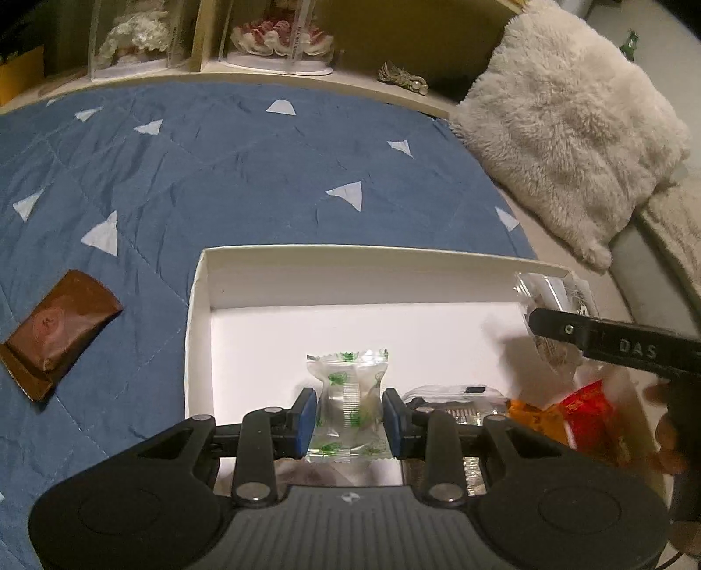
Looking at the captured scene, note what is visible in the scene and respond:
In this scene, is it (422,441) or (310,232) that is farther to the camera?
(310,232)

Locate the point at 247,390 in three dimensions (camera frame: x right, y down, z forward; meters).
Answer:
(-0.056, 0.038, 0.171)

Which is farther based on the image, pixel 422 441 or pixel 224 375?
pixel 224 375

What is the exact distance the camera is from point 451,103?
53.9 cm

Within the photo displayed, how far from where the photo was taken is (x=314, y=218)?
253mm

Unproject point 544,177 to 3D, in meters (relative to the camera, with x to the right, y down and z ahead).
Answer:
(0.278, -0.203, 0.374)

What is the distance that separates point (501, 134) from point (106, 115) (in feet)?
1.70

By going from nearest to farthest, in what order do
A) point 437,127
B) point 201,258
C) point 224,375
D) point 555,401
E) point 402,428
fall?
point 402,428 < point 201,258 < point 224,375 < point 555,401 < point 437,127

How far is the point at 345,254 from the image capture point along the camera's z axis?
0.609 ft

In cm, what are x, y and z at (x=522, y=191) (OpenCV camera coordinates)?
(25.5, -19.0, 41.0)

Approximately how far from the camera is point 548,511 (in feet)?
0.15

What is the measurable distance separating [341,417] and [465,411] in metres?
0.07

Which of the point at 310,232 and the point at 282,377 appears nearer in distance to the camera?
the point at 282,377

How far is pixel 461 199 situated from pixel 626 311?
0.38m

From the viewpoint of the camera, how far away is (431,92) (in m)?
0.55

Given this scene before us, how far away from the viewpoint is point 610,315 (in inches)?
14.81

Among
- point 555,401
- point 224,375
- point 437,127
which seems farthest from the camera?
point 437,127

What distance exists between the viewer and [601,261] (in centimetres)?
41.1

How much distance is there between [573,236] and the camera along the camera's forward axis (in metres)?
0.39

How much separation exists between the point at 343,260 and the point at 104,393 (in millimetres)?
160

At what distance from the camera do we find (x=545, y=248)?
0.39 metres

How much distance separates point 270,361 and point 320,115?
320 millimetres

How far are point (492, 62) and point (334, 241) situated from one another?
440mm
